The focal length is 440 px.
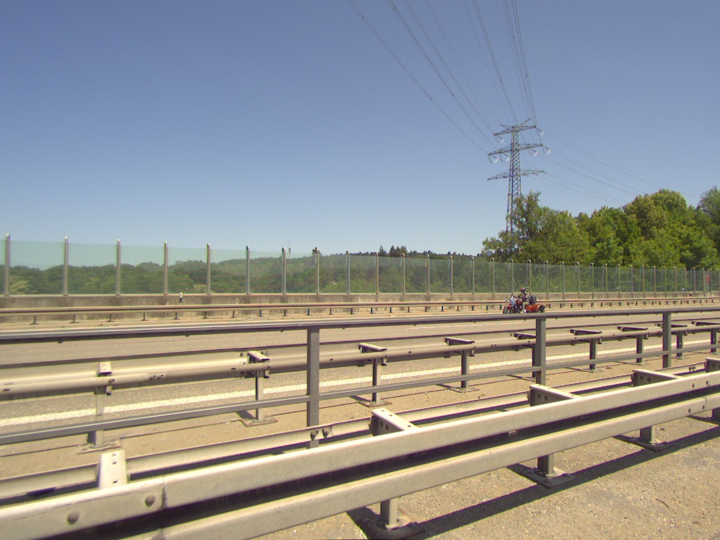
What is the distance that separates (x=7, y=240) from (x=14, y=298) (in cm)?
237

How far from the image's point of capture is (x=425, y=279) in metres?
29.4

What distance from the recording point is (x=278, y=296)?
24.3 metres

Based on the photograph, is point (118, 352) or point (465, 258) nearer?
point (118, 352)

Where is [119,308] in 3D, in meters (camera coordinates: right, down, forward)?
(-10.55, 1.65, 19.66)

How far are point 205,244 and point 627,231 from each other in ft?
206

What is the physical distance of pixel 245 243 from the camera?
23.7 meters

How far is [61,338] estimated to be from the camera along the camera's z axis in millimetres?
13048

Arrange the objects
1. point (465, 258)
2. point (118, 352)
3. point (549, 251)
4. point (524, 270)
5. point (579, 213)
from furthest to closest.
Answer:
1. point (579, 213)
2. point (549, 251)
3. point (524, 270)
4. point (465, 258)
5. point (118, 352)

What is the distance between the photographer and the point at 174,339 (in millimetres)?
12611

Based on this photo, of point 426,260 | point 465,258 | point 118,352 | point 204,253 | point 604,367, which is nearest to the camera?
point 604,367

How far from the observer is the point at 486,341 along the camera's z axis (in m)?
5.72

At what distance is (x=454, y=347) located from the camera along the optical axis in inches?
218

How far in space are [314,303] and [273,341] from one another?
490 inches

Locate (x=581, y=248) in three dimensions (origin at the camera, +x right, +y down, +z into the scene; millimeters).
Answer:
(33667, -3104, 66542)

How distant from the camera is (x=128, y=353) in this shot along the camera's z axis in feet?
32.2

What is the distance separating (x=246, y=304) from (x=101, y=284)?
21.1 ft

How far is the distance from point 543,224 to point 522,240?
4.00 meters

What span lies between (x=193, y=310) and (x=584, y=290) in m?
31.6

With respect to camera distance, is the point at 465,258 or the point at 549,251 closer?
the point at 465,258

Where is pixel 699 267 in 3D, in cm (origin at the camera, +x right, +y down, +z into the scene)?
(4222, -22, 5411)

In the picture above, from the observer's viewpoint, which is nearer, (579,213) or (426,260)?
(426,260)

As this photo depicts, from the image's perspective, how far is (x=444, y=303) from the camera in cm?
3009
